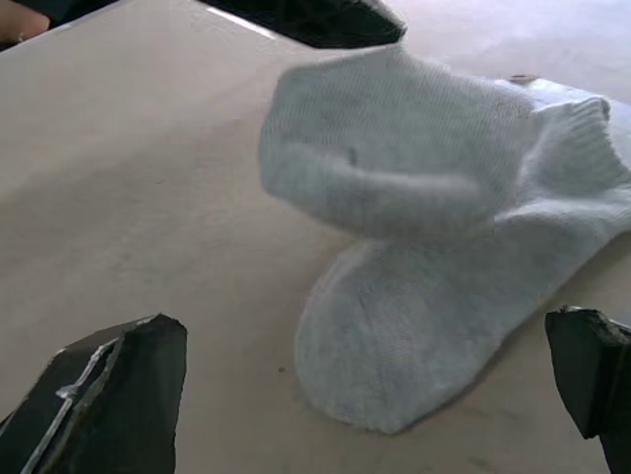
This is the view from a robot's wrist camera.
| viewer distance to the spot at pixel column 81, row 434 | 60 mm |
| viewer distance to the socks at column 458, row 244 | 169 mm |
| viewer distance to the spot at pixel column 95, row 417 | 63 mm |
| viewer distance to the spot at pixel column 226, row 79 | 348 mm |
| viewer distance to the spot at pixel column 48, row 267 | 252 mm |
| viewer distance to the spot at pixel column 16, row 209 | 299 mm |
